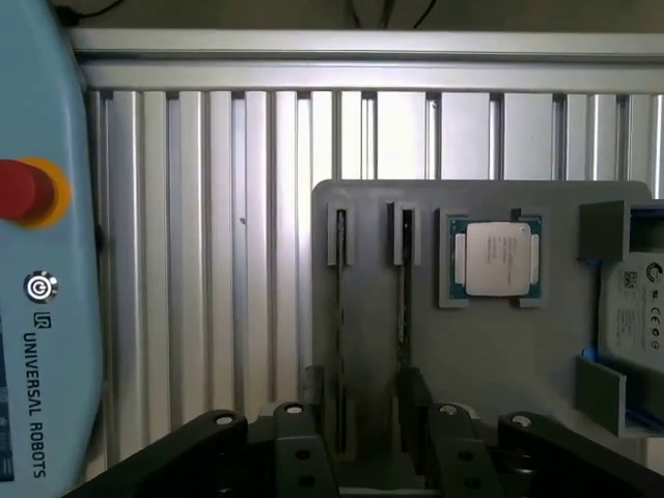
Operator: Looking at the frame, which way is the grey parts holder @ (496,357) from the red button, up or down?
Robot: Down
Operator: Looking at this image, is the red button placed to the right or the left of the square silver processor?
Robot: Left
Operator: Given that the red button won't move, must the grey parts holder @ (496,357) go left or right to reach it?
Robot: Left
